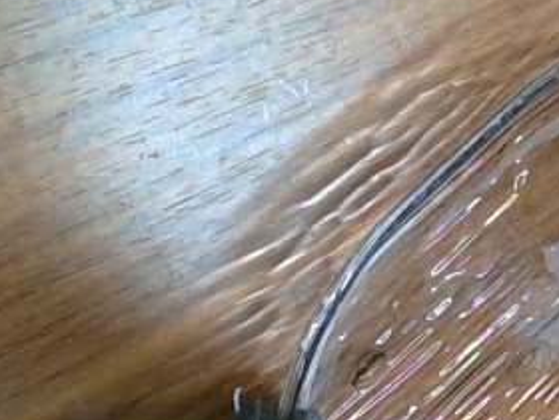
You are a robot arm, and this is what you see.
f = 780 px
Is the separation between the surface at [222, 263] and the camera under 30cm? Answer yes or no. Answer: Yes
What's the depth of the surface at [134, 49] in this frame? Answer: 12.1cm
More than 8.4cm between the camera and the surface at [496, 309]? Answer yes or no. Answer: Yes
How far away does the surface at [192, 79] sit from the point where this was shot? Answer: 12.6cm
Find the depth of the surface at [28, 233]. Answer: 12.2cm
